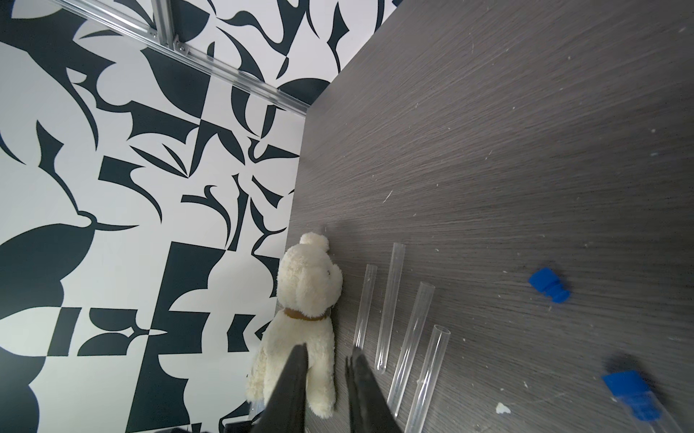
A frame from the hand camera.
**Question:** Please identify which of the point at x=484, y=355 and the point at x=621, y=279 is nearest the camera.
**Answer:** The point at x=621, y=279

**Question:** Can you tell how far the point at x=479, y=68 is from the camera, in inches? No need to be exact.
**Answer:** 11 inches

**Question:** Quick one: how much further out is the point at x=191, y=64 than the point at x=467, y=98, in inches? No need to be exact.
**Answer:** 15 inches

**Question:** Less than 8 inches from the camera: is that where the point at x=287, y=278 is?
**Answer:** No

